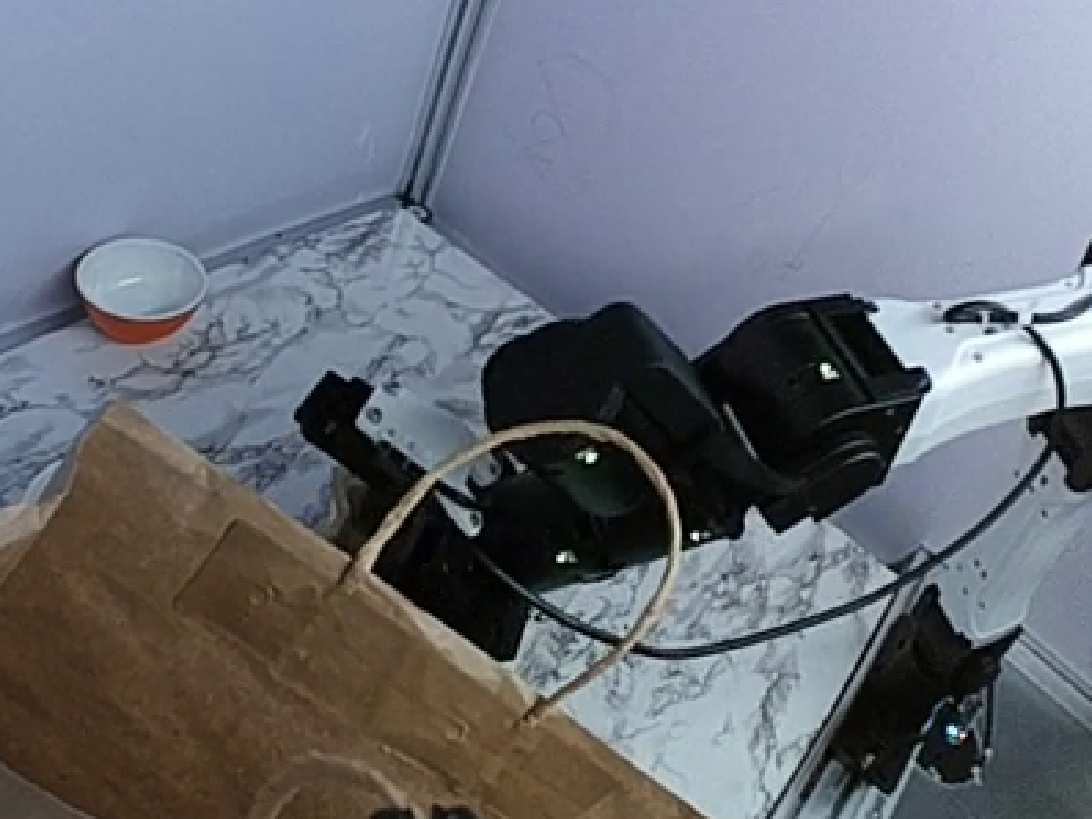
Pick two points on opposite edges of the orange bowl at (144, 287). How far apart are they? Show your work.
Real size ≈ 11.3 cm
Opposite edges: (78, 291), (204, 291)
Size in pixels = 204 - 78 = 126 px
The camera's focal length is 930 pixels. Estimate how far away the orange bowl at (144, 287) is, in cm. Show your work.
Distance = focal length × real size / size in pixels = 930 × 11.3 / 126 = 83.4 cm
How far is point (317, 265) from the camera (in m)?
0.97
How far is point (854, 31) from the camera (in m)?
0.74
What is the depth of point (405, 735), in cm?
28.6
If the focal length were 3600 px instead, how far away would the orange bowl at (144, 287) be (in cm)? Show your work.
Distance = focal length × real size / size in pixels = 3600 × 11.3 / 126 = 322.9 cm
